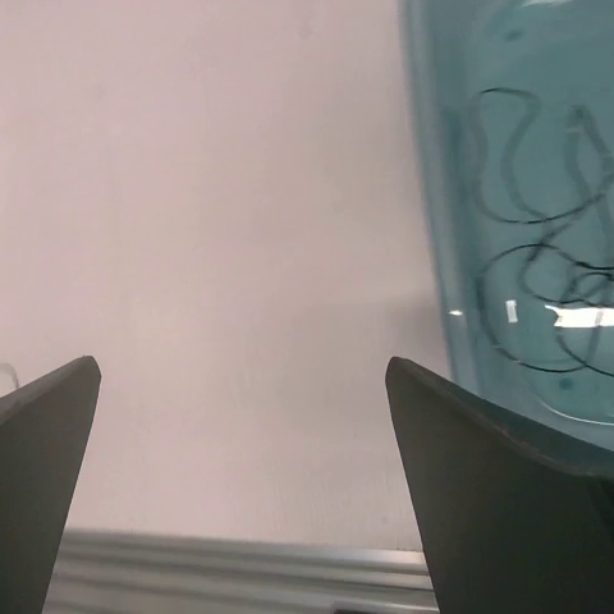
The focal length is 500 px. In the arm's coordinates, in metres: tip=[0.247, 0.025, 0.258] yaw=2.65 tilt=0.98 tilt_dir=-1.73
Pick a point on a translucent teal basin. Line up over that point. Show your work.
Translucent teal basin: at (532, 88)
Where the gripper would land: (393, 335)
Error right in the image ≈ 0.096 m
Error up in the image ≈ 0.166 m
Image right, in the arm's axes = (cos(yaw), sin(yaw)) = (cos(2.65), sin(2.65)) = (-0.882, 0.472)
Image up, in the arm's axes = (-sin(yaw), cos(yaw)) = (-0.472, -0.882)
Move = error right × image right + error up × image up = 0.096 × (-0.882, 0.472) + 0.166 × (-0.472, -0.882) = (-0.163, -0.101) m
Target = tip + move = (0.247, 0.025) + (-0.163, -0.101) = (0.084, -0.076) m
Length of the move = √((-0.163)² + (-0.101)²) = 0.192 m
Lined up before the move (within 0.02 m)? 0.192 ≥ 0.02, so no
